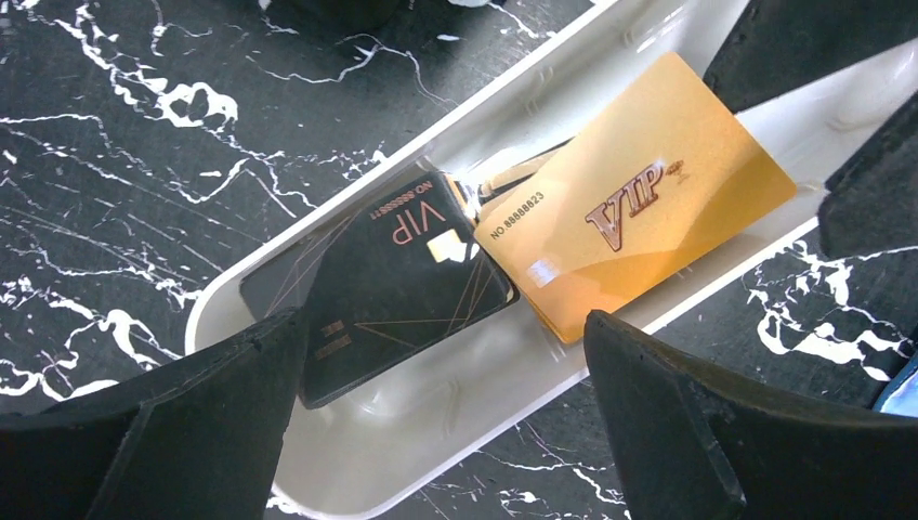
Operator: In an unaltered print of this photo, which half, right or left, should you tell a friend to check for the orange-yellow credit card near (664, 179)?
Robot: right
Operator: Suppose the orange-yellow credit card near (664, 179) was the goal and the gripper had been traveling to the right as the camera sees it. Has it stopped short or overshot?
Robot: stopped short
Operator: After turning the picture upside down, would the orange-yellow credit card near (664, 179) end up nearer the top edge than the black card near (393, 278)?
Robot: no
Operator: If the items were numbered upward starting from the bottom of the picture, which of the orange-yellow credit card near (664, 179) or the black card near (393, 278) gets the larger number?
Robot: the orange-yellow credit card
